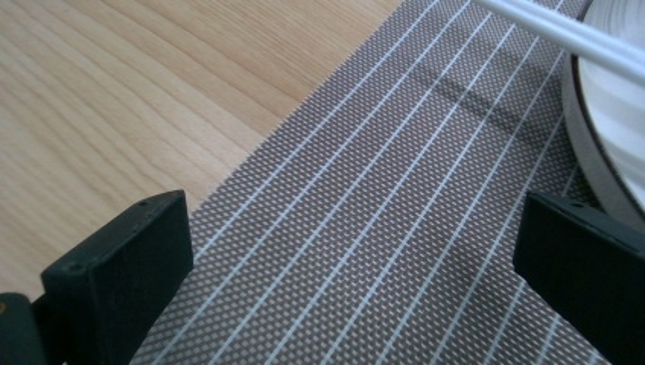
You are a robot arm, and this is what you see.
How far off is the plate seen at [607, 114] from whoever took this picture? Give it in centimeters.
Its depth is about 12.7 centimeters.
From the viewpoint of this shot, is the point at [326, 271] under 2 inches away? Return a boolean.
False
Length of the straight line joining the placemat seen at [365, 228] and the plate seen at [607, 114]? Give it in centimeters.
Best guess: 10.6 centimeters.
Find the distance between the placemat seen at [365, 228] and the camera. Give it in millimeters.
It's about 113 millimeters away.
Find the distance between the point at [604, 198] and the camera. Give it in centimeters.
Close to 9.6 centimeters.
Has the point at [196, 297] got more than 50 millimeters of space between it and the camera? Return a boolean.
True
